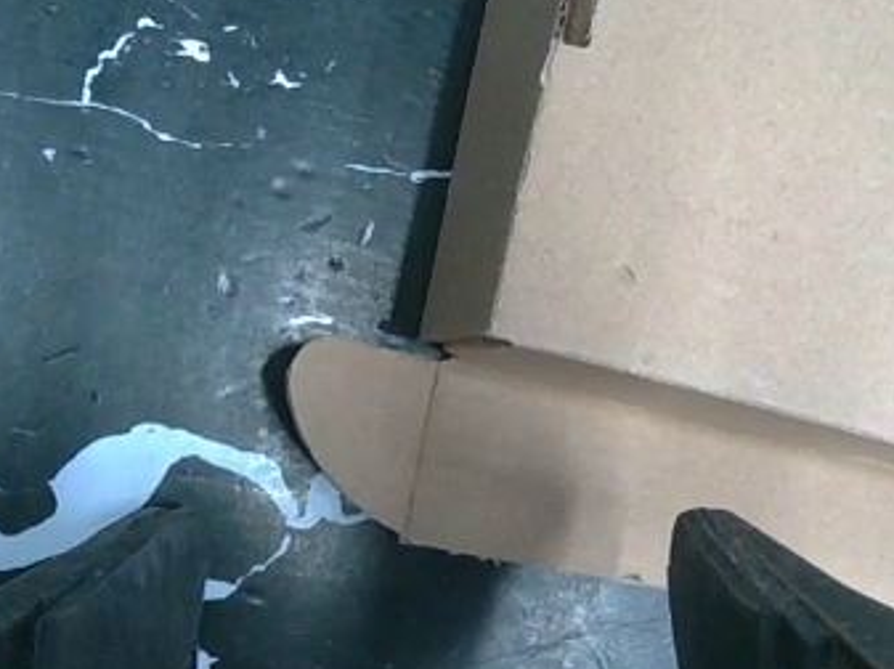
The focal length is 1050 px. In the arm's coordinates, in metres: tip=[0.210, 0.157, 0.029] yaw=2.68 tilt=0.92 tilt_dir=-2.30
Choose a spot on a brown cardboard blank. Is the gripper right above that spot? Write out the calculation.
Brown cardboard blank: pixel (476, 457)
Going straight down, the gripper lands at: (398, 523)
Error right in the image ≈ 0.012 m
Error up in the image ≈ 0.010 m
Image right, in the arm's axes = (cos(yaw), sin(yaw)) = (cos(2.68), sin(2.68)) = (-0.895, 0.445)
Image up, in the arm's axes = (-sin(yaw), cos(yaw)) = (-0.445, -0.895)
Move = error right · image right + error up · image up = 0.012 · (-0.895, 0.445) + 0.010 · (-0.445, -0.895) = (-0.015, -0.004) m
New position = tip + move = (0.210, 0.157) + (-0.015, -0.004) = (0.195, 0.153) m
Length of the move = √((-0.015)² + (-0.004)²) = 0.016 m
Lined up (within 0.02 m)? 0.016 < 0.02, so yes
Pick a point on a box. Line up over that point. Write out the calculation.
Box: pixel (884, 221)
Going straight down, the gripper lands at: (398, 523)
Error right in the image ≈ 0.064 m
Error up in the image ≈ 0.045 m
Image right, in the arm's axes = (cos(yaw), sin(yaw)) = (cos(2.68), sin(2.68)) = (-0.895, 0.445)
Image up, in the arm's axes = (-sin(yaw), cos(yaw)) = (-0.445, -0.895)
Move = error right · image right + error up · image up = 0.064 · (-0.895, 0.445) + 0.045 · (-0.445, -0.895) = (-0.077, -0.012) m
New position = tip + move = (0.210, 0.157) + (-0.077, -0.012) = (0.133, 0.145) m
Length of the move = √((-0.077)² + (-0.012)²) = 0.078 m
Already lined up (within 0.02 m)? 0.078 ≥ 0.02, so no
